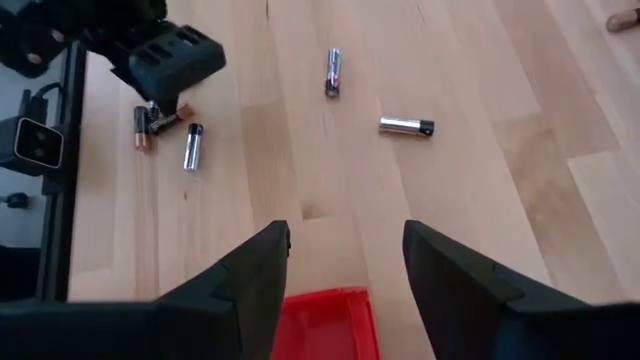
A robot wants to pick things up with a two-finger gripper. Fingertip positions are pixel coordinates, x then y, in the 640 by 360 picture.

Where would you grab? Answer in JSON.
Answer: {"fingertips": [[404, 145], [407, 114]]}

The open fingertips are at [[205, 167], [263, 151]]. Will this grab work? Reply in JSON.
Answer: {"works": false, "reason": "misses"}

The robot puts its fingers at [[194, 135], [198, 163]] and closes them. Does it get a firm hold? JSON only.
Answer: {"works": false, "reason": "too_narrow"}

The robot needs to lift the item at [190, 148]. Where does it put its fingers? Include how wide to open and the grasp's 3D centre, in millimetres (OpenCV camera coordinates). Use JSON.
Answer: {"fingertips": [[182, 149], [211, 148]], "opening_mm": 32, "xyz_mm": [-125, -29, 331]}

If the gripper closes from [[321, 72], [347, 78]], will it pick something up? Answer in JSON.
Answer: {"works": true}

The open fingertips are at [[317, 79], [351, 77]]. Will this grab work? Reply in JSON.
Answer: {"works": true}

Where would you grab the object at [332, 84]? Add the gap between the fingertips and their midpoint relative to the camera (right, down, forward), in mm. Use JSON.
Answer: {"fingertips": [[318, 74], [350, 76]], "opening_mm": 33, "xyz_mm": [16, -106, 335]}

